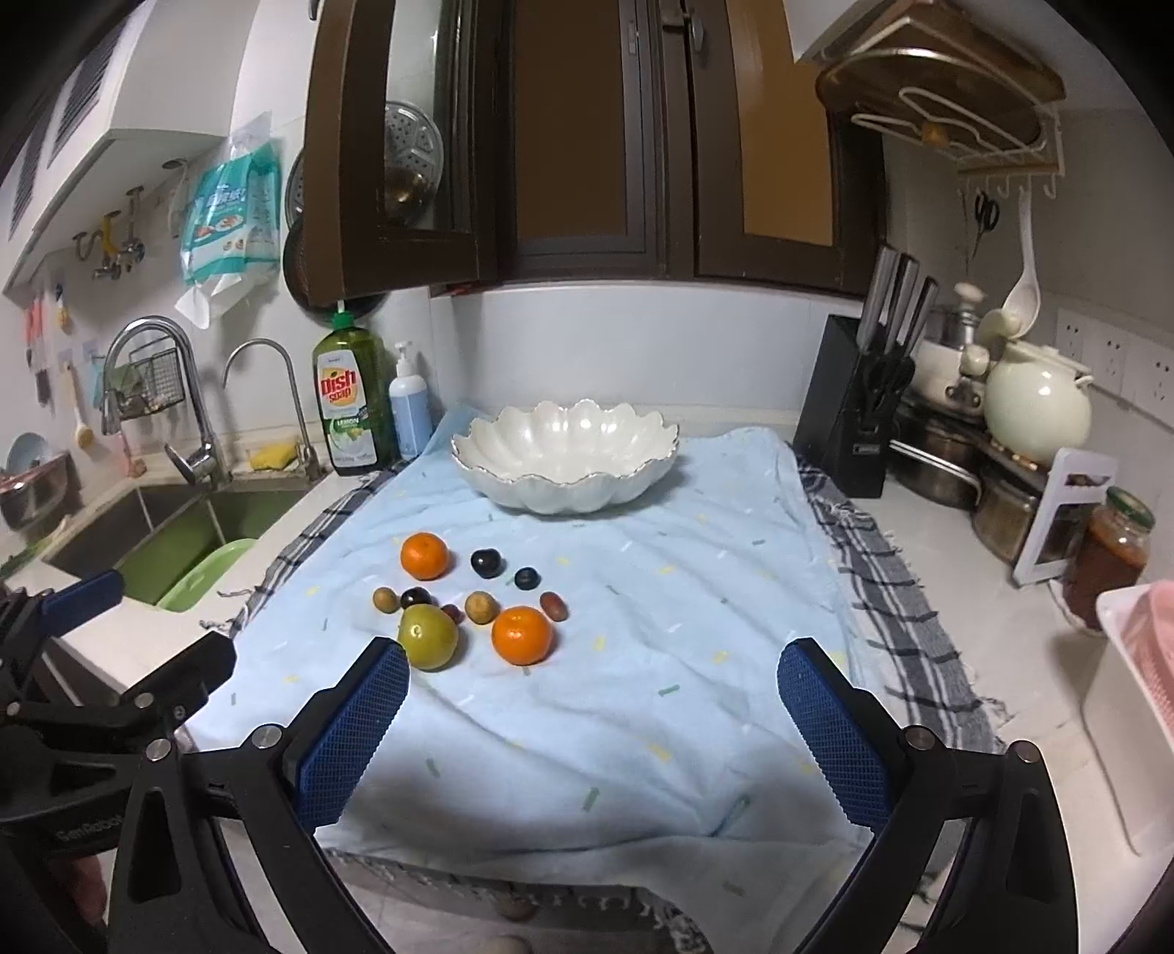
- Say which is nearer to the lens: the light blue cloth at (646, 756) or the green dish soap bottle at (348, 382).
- The light blue cloth is in front.
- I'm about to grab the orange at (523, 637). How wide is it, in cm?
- Close to 4.4 centimetres.
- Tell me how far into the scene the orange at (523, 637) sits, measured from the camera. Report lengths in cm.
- Close to 30.4 centimetres.
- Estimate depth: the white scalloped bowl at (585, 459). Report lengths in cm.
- Roughly 63.0 centimetres.
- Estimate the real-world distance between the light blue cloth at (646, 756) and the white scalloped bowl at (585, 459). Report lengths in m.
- 0.452 metres
